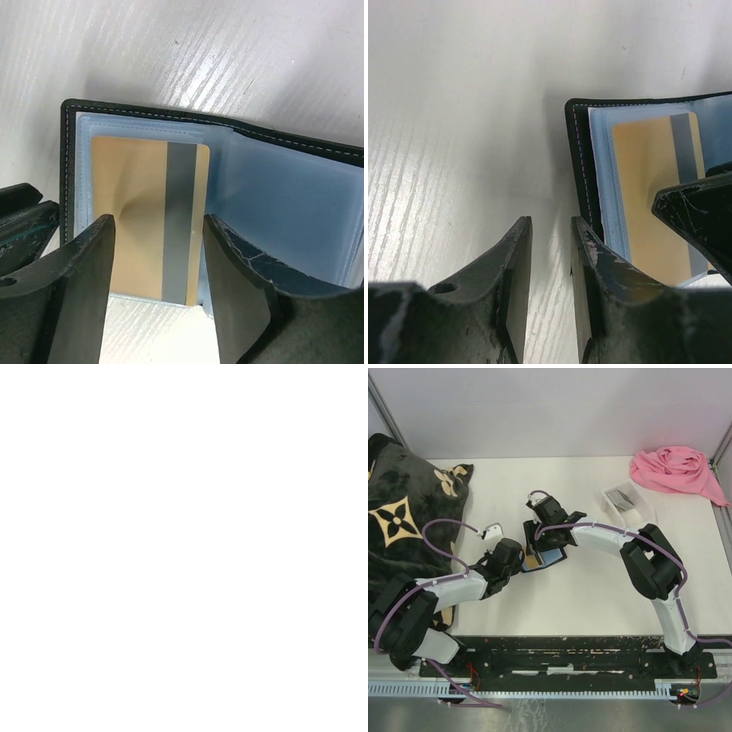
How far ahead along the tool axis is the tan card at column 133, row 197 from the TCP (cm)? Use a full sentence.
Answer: Along the gripper's pointing direction, the tan card at column 133, row 197 lies ahead of the fingertips by 1.1cm.
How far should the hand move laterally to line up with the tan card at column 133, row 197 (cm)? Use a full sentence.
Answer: The left-right offset of the tan card at column 133, row 197 with respect to the end effector is 1.1cm to the left.
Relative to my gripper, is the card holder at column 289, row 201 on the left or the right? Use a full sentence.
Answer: In this image, the card holder at column 289, row 201 sits on the gripper's right.
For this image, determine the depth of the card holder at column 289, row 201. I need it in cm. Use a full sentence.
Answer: The card holder at column 289, row 201 is at a depth of 12.7cm.
